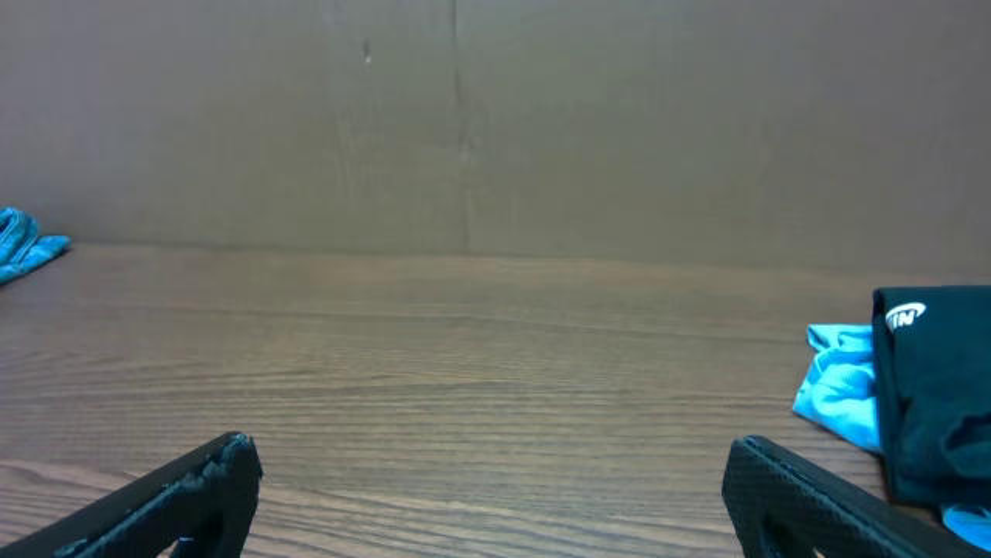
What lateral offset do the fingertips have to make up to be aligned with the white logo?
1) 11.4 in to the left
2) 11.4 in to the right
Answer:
2)
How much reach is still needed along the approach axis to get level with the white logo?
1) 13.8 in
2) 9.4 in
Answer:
2)
